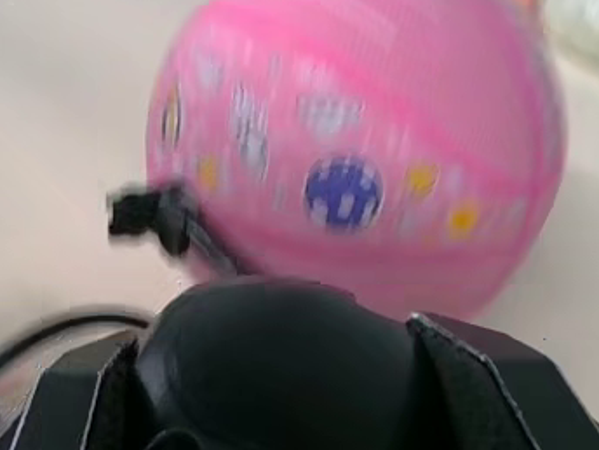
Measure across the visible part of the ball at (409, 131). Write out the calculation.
True span ≈ 16.8 cm
Opposite edges: (171, 51), (560, 183)
Span in pixels = sqrt((560 - 171)^2 + (183 - 51)^2) = 411 px
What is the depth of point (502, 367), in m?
0.071
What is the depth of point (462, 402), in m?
0.077
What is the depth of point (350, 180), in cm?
23.7
